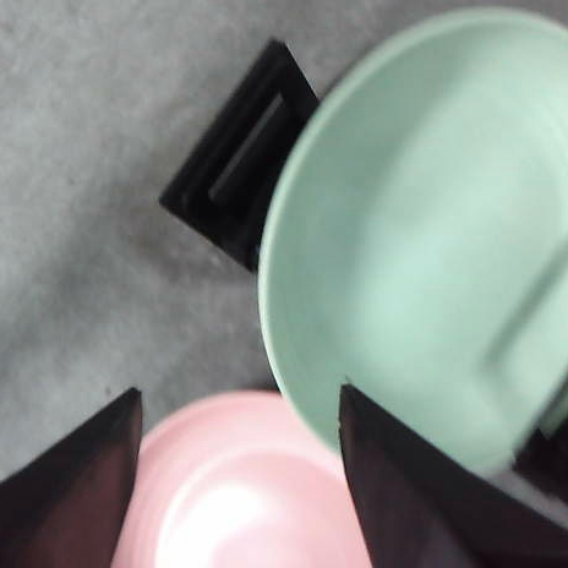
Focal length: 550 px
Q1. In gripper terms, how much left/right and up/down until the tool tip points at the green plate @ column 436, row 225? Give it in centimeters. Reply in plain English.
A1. The horizontal and vertical correction to target the green plate @ column 436, row 225 is 9.0 centimeters right and 0.0 centimeters up.

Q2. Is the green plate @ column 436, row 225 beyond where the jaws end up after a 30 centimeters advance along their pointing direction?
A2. Nope

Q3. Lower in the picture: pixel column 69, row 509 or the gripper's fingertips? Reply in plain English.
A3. Pixel column 69, row 509 is lower in the picture.

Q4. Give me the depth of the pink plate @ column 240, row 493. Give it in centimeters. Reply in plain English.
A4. The camera is separated from the pink plate @ column 240, row 493 by 33.5 centimeters.

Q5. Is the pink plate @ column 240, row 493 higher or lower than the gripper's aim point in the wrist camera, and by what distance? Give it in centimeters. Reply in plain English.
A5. In the wrist camera image, the vertical offset of the pink plate @ column 240, row 493 from the gripper's pointing line is 17.4 centimeters down.

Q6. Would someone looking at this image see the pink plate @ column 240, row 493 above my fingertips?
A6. Nope.

